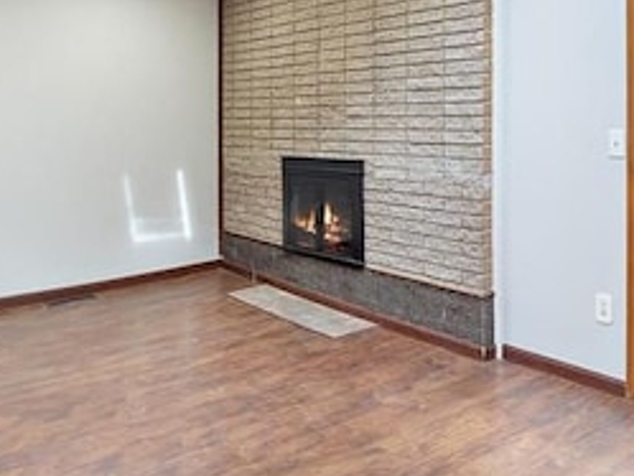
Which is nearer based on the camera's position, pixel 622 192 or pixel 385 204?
pixel 622 192

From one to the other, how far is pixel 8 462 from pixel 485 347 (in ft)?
6.74

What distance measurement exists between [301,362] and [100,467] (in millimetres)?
1187

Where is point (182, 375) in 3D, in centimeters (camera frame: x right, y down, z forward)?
(-61, 63, 374)

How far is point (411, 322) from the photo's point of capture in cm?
413

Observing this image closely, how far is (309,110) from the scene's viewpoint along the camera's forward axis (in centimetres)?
485

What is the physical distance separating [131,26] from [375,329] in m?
2.96

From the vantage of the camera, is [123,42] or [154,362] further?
[123,42]

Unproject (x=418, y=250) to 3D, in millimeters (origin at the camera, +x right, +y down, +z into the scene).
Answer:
(579, 58, 4012)

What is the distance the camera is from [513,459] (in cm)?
263

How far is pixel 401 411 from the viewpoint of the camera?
3.12m

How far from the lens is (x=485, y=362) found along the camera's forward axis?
11.9 ft

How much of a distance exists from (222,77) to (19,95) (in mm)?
1510

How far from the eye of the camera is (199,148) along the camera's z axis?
5.96 meters

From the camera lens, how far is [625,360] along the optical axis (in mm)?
3041

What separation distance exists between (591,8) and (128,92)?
3636 mm

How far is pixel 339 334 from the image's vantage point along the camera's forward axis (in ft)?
13.8

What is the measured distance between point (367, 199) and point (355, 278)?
519mm

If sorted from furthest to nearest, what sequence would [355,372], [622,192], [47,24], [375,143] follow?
[47,24] > [375,143] > [355,372] > [622,192]

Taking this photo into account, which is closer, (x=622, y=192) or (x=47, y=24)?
(x=622, y=192)

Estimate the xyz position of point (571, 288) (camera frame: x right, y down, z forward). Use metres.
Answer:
(1.18, 0.23, 3.25)

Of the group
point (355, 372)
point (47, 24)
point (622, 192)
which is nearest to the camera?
point (622, 192)

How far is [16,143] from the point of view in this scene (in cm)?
515
